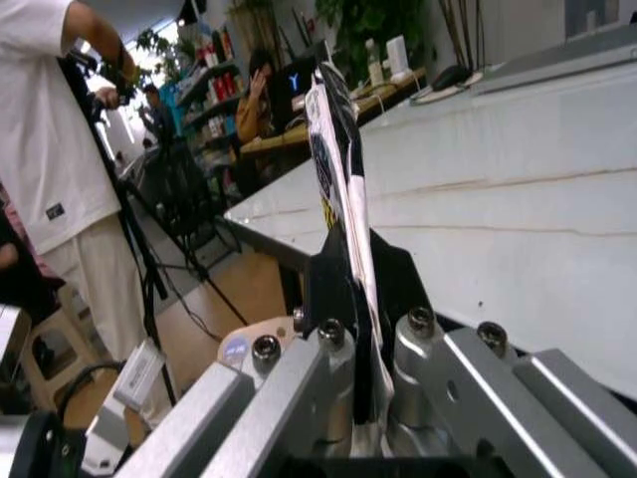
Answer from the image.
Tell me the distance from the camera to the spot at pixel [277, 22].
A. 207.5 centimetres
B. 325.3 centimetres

B

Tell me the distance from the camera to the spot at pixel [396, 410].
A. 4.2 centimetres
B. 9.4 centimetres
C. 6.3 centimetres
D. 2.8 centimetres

B

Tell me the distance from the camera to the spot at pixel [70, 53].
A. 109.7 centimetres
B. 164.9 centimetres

A

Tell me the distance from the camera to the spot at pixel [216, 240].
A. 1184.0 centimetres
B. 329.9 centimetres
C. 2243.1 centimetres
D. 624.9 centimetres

B

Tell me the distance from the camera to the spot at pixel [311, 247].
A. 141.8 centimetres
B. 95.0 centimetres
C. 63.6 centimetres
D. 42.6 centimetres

D

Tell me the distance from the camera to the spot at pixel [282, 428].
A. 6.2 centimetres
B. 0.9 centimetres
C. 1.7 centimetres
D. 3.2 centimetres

A

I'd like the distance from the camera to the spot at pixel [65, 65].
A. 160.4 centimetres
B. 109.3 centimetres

B

